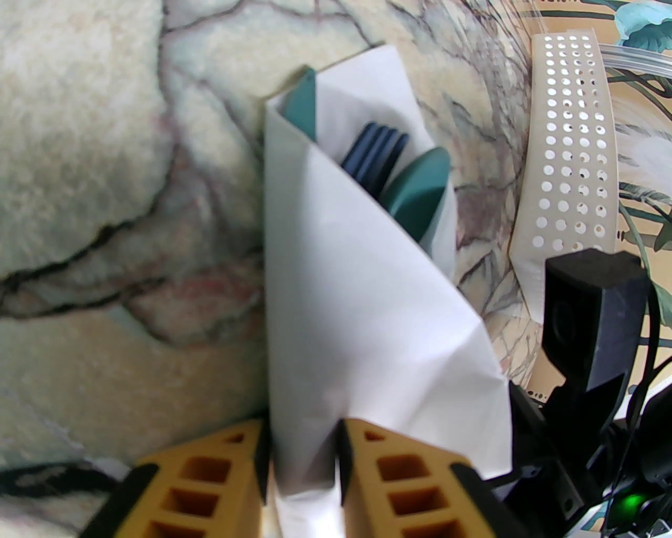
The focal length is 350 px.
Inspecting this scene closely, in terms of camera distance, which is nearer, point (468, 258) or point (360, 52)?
point (360, 52)

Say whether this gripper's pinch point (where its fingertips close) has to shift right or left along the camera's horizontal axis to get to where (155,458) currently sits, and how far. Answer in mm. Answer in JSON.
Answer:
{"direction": "left", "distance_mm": 29}

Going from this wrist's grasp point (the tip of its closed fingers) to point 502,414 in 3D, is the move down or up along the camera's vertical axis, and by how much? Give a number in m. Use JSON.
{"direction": "down", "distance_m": 0.018}

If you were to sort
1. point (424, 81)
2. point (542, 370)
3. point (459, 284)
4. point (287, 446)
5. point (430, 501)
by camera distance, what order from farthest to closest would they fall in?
1. point (542, 370)
2. point (459, 284)
3. point (424, 81)
4. point (287, 446)
5. point (430, 501)

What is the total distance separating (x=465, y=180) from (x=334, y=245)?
0.352ft

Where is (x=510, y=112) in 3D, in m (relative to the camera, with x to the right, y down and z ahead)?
(0.141, -0.101, 0.194)

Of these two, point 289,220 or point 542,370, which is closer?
point 289,220

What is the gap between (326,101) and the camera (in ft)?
0.282

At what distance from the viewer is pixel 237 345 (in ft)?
0.269

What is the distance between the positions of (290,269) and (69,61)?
6.4cm

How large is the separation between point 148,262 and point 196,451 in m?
0.044

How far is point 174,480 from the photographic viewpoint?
0.056 meters

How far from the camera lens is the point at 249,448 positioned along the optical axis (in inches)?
2.79

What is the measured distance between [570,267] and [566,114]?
192 millimetres

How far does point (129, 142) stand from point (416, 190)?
0.068m

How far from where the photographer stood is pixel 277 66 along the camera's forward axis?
0.075 meters

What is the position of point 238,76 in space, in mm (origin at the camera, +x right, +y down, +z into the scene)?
(-15, -40, 69)

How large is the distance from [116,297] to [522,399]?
0.555 feet

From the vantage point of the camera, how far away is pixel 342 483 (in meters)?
0.083

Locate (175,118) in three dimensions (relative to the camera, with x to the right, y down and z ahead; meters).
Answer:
(-0.026, -0.028, 0.062)

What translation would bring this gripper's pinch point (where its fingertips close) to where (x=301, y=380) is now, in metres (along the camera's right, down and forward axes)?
(0.004, -0.017, -0.012)

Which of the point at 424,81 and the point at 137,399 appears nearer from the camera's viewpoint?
the point at 137,399

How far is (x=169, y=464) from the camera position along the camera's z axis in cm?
6.2

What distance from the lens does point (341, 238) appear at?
0.245 ft

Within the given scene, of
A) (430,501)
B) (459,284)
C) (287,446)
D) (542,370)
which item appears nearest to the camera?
(430,501)

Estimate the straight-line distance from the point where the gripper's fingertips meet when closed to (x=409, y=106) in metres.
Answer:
0.107

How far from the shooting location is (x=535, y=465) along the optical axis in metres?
0.093
